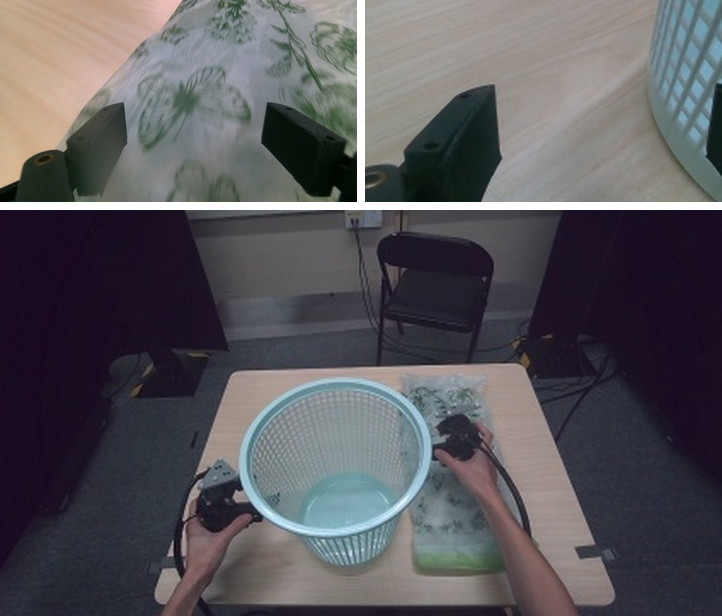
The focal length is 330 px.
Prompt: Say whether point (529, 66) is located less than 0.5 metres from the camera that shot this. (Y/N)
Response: Y

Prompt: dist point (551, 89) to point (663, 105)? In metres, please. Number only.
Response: 0.070

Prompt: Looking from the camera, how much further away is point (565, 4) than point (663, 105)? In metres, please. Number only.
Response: 0.083

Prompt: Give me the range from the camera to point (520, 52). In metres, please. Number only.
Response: 0.227

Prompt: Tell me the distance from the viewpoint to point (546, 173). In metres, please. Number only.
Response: 0.179

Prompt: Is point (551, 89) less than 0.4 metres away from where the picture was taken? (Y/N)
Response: Y

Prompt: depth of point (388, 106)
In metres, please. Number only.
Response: 0.201

